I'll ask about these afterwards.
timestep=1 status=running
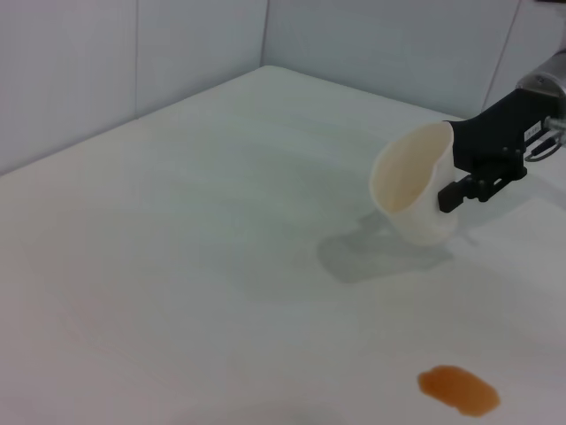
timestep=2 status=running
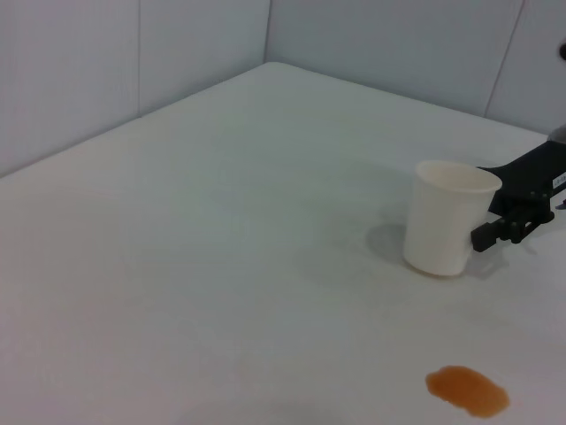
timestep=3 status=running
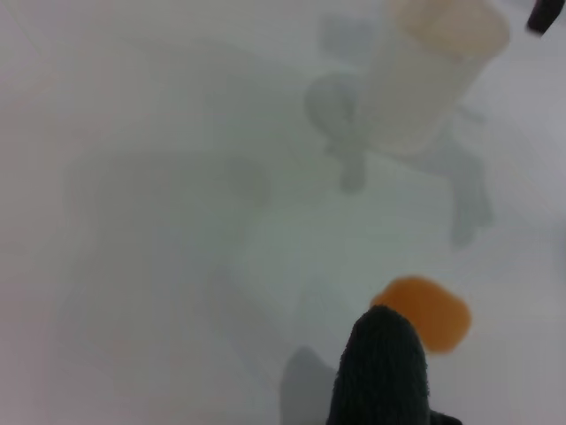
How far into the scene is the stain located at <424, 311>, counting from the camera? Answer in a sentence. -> The range from the camera to the stain located at <424, 311> is 27.6 cm.
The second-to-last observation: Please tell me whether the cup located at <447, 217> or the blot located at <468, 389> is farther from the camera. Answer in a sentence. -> Comparing the blot located at <468, 389> and the cup located at <447, 217>, the more distant object is the cup.
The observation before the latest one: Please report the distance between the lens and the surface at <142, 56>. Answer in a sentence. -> The surface at <142, 56> sits 63.5 cm from the camera.
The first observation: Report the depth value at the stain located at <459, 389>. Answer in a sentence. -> The depth at the stain located at <459, 389> is 35.9 cm.
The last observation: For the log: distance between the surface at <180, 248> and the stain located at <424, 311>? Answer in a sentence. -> The surface at <180, 248> and the stain located at <424, 311> are 12.8 cm apart.
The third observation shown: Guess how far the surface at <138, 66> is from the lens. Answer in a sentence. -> In camera coordinates, the surface at <138, 66> has a depth of 33.8 cm.
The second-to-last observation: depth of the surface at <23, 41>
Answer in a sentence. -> The surface at <23, 41> lies at roughly 47.3 cm from the camera.
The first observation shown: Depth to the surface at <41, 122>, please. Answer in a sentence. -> The picture puts the surface at <41, 122> at a depth of 52.5 cm.
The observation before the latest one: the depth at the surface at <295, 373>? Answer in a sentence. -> Measured from the camera, the surface at <295, 373> is 34.3 cm away.
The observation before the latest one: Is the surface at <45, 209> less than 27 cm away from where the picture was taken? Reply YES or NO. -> NO.
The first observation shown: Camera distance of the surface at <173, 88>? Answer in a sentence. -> The surface at <173, 88> has a depth from the camera of 72.6 cm.
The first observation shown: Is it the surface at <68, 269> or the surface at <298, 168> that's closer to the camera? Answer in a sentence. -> Weighing the surface at <68, 269> against the surface at <298, 168> for camera distance, the nearer is the surface at <68, 269>.
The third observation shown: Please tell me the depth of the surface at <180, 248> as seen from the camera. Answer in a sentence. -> The estimated depth of the surface at <180, 248> from the camera is 26.7 cm.
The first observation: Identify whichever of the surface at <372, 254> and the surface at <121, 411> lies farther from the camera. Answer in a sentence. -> Between the surface at <372, 254> and the surface at <121, 411>, the more distant from the lens is the surface at <372, 254>.
